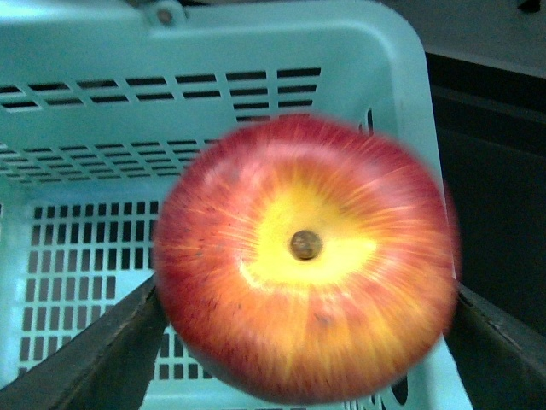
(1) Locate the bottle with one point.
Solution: Bottle not visible.
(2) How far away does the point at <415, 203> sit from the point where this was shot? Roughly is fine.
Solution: 73 mm.
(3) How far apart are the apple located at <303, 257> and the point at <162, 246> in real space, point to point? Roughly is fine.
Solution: 32 mm.
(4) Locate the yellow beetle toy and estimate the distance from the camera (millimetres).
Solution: Not found.
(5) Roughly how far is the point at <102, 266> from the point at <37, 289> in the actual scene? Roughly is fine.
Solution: 65 mm.
